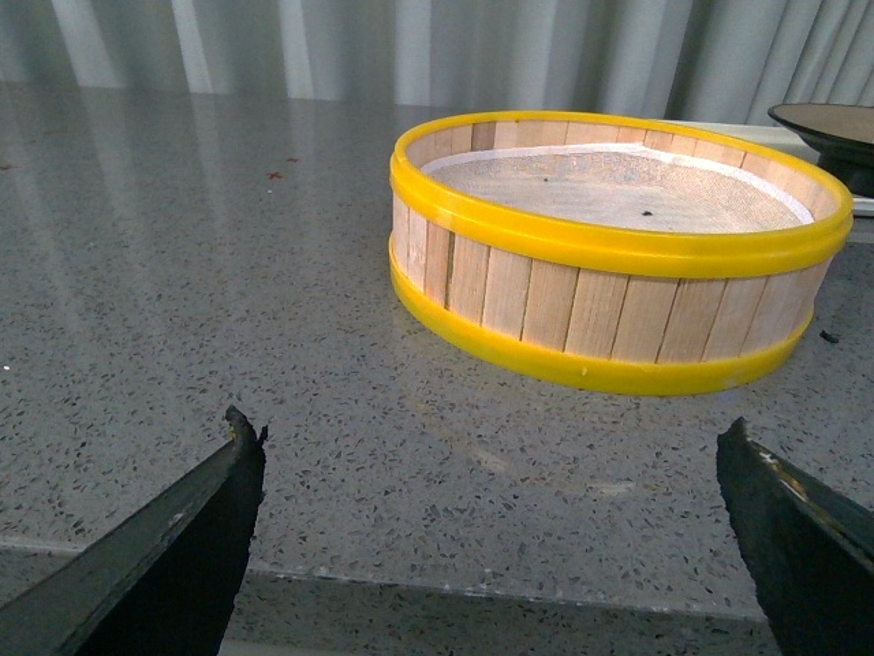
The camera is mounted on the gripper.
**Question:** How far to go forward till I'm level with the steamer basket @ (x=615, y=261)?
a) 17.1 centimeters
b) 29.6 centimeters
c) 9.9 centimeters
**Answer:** c)

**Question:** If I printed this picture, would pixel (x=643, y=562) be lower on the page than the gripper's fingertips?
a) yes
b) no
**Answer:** a)

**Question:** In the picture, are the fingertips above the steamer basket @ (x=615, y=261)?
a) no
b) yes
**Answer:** a)

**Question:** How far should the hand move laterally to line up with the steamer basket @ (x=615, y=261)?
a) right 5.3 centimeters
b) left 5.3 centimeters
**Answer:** a)

